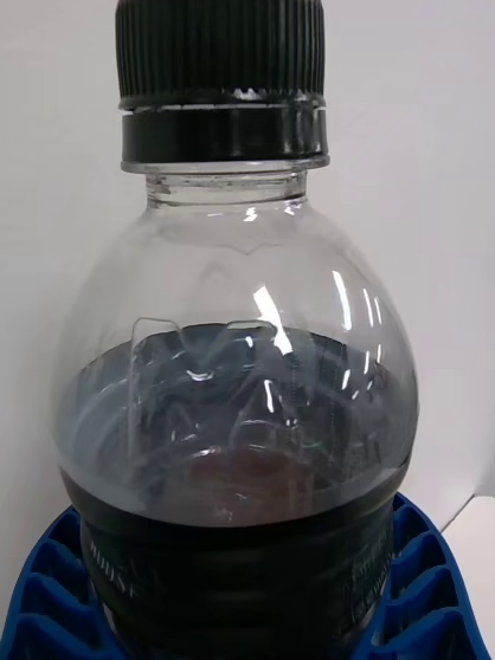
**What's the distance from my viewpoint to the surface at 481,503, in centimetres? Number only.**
65.9

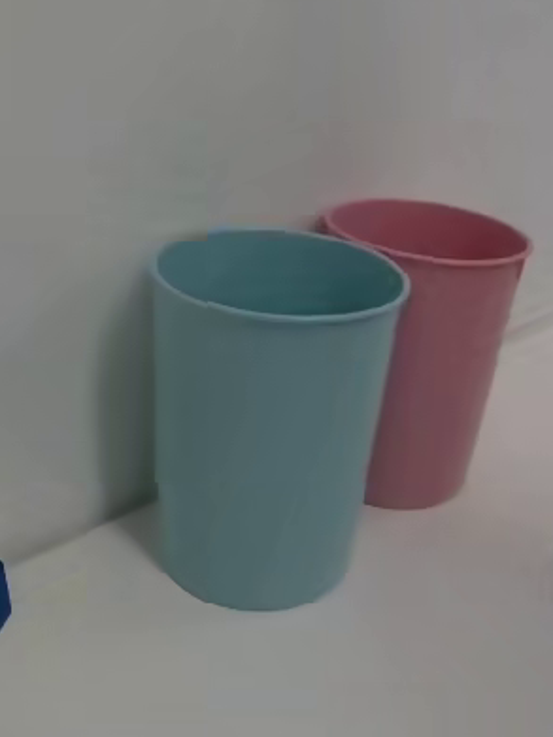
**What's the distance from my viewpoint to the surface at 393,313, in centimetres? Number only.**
43.6

